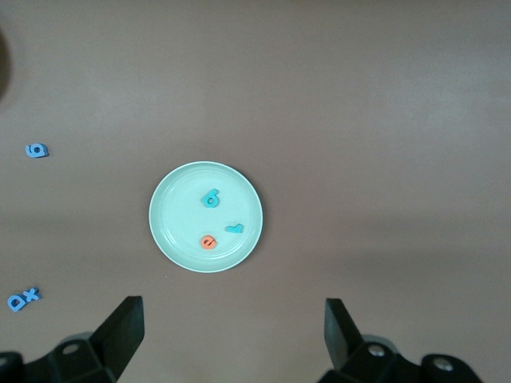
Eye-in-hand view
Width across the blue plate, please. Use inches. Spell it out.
Eight inches.
